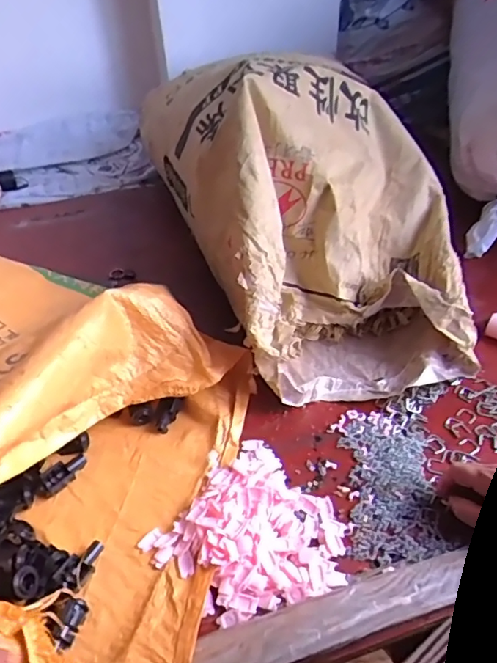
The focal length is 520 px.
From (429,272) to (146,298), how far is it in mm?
363

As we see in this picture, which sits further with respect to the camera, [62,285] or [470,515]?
[62,285]

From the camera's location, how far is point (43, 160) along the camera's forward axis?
1.135 metres

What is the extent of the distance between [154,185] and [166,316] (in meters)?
0.567

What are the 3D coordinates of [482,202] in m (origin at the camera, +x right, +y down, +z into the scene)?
(0.390, -0.215, 0.863)

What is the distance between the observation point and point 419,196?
743 millimetres

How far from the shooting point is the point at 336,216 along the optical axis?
68.1cm

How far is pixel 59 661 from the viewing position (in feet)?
1.323

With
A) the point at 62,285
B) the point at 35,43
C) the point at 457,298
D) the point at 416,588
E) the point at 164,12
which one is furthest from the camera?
the point at 164,12

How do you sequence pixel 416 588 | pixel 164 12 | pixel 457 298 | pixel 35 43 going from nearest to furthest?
pixel 416 588 → pixel 457 298 → pixel 35 43 → pixel 164 12

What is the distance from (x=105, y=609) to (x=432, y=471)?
357 mm

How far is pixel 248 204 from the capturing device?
59.0 centimetres

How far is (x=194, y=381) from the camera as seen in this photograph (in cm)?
59.0

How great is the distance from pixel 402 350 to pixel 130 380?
1.155ft

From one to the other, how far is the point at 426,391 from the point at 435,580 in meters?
0.229

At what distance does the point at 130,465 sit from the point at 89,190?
68.0 cm

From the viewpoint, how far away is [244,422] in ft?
2.042

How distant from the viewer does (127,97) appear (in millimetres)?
1203

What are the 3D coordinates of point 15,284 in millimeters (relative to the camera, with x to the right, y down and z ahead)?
(-318, -64, 706)

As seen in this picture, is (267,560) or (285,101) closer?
(267,560)

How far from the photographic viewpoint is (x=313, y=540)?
1.671 feet

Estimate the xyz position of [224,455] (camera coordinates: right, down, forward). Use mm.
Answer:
(-27, 141, 589)

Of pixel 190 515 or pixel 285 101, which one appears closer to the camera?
pixel 190 515
